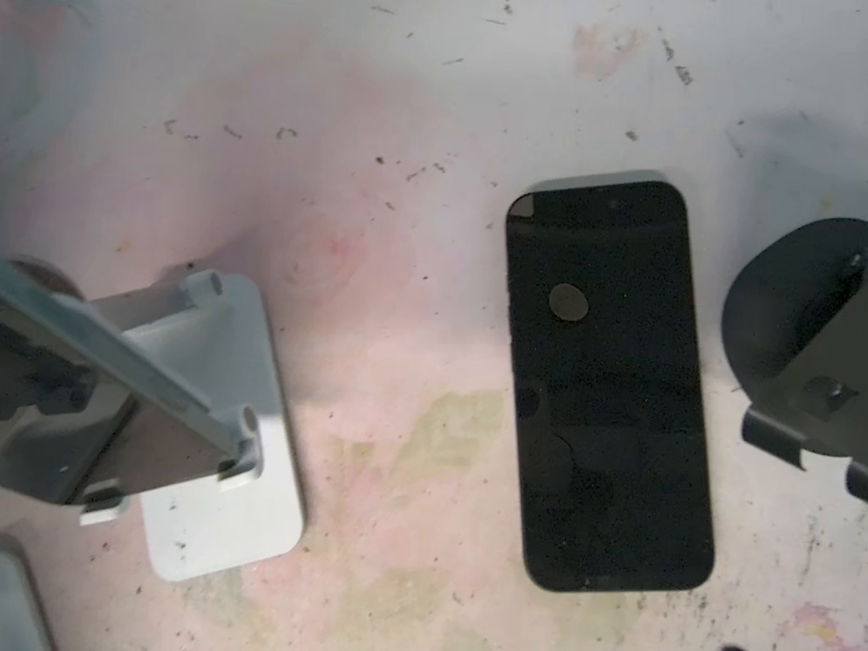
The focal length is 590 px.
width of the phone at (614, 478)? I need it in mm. Approximately 70 mm
